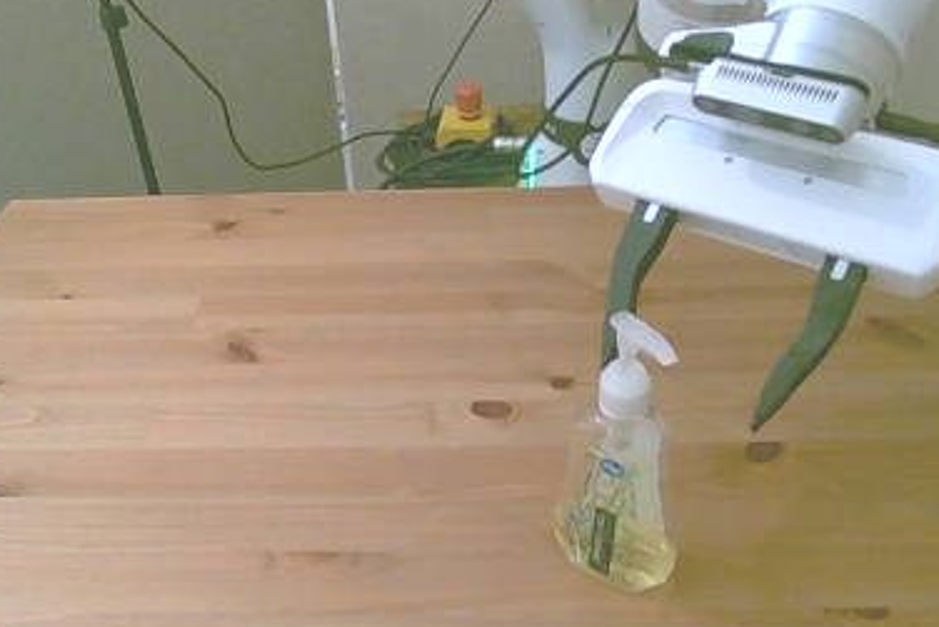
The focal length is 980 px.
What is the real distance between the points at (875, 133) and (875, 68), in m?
0.036
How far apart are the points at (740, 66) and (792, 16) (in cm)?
3.9
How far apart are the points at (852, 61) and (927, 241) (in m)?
0.106
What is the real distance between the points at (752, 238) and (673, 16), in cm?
15.5
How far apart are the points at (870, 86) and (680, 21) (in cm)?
13.0
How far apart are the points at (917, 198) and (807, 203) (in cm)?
5.3
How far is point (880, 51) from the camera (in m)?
0.530
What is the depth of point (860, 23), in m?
0.532
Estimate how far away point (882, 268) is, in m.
0.499
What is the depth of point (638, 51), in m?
0.687
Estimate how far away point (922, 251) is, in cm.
48.8
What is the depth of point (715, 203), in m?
0.540
